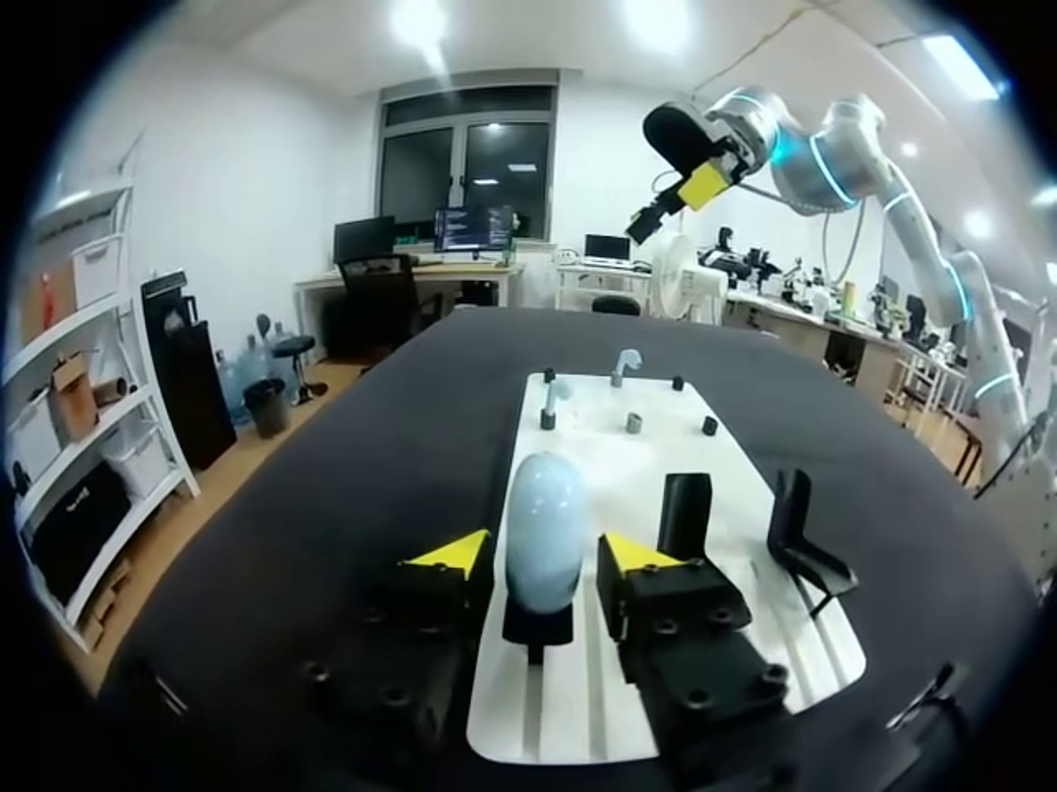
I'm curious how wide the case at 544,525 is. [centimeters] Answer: 2.4 cm.
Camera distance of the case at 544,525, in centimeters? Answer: 9.3 cm.
